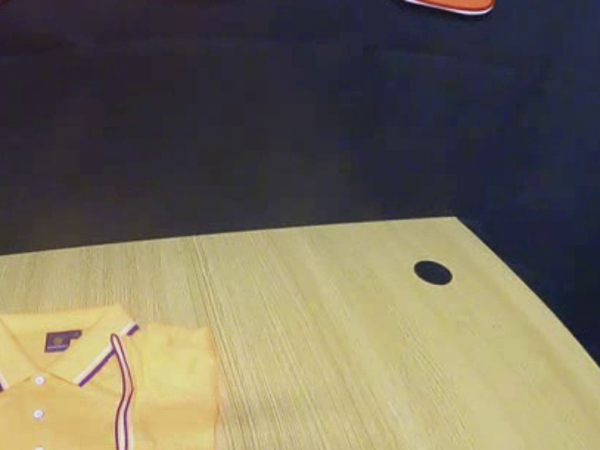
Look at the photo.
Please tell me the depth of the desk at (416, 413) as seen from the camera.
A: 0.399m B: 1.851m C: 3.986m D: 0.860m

A

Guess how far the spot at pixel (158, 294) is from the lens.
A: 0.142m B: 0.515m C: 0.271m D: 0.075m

B

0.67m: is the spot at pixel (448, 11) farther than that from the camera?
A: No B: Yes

A

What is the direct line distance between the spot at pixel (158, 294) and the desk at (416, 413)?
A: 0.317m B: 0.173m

A

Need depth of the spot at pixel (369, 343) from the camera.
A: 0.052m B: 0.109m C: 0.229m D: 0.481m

D

